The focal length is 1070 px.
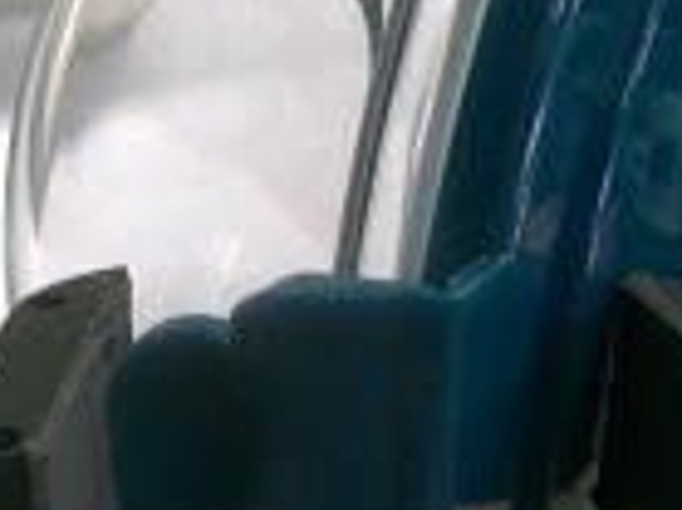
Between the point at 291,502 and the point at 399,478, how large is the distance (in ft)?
0.035

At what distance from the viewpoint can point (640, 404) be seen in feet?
0.353

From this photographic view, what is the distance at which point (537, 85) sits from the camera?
0.099 m

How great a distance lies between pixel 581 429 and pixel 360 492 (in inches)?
1.19

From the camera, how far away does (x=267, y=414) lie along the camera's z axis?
9.7 cm

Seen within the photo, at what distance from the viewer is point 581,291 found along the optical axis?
0.105 meters

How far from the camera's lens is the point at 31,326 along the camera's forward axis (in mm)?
100

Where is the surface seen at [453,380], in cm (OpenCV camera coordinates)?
(1.0, 1.1, 9.2)

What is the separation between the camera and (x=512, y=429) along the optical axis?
0.340ft

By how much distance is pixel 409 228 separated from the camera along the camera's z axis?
0.102 metres

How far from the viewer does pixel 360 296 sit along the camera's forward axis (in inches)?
3.59

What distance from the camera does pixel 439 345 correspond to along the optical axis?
9.1 centimetres

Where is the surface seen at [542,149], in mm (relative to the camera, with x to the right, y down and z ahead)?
(18, -9, 99)

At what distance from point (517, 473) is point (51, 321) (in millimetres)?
49

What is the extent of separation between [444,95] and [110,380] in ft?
0.136

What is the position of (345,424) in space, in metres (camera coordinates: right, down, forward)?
(0.000, 0.015, 0.095)

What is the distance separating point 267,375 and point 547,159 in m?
0.032
